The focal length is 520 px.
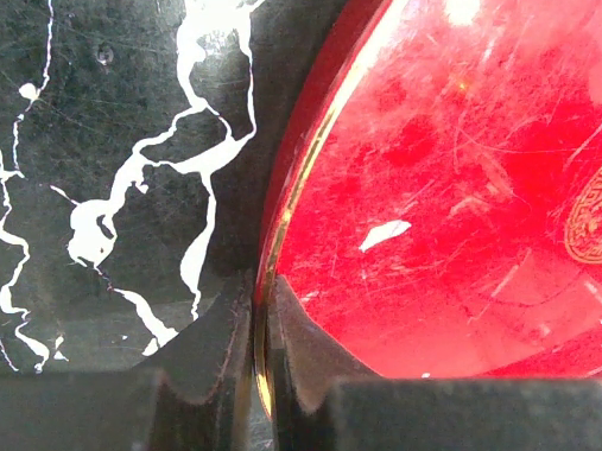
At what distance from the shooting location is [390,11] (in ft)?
0.30

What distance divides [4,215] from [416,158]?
0.10m

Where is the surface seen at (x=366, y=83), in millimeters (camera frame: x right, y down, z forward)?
(14, -32, 115)

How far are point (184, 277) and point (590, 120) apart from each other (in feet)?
0.40

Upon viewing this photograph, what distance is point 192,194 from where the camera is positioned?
123 mm

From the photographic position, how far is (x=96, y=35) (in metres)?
0.09

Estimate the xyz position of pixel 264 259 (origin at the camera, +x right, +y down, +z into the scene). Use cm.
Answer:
(-0.9, 0.8, 12.0)

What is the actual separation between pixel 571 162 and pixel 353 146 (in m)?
0.08

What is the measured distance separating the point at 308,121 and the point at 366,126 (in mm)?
24

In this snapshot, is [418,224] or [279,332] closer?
[279,332]

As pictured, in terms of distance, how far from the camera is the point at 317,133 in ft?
0.33

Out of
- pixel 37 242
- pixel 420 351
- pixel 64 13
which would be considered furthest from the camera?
pixel 420 351

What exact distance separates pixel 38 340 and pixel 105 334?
0.02m

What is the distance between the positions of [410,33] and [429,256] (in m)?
0.07

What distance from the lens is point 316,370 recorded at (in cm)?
7.8

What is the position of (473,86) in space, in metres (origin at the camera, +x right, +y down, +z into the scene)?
(0.041, -0.034, 0.126)

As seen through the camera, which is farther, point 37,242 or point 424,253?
point 424,253

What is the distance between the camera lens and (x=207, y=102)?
0.359 ft

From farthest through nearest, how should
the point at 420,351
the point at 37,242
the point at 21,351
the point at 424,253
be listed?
the point at 420,351 > the point at 424,253 > the point at 21,351 > the point at 37,242

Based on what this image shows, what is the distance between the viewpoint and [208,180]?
0.401 feet

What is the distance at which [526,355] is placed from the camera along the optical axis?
0.771ft

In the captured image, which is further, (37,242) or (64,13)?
(37,242)

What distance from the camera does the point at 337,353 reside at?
88mm
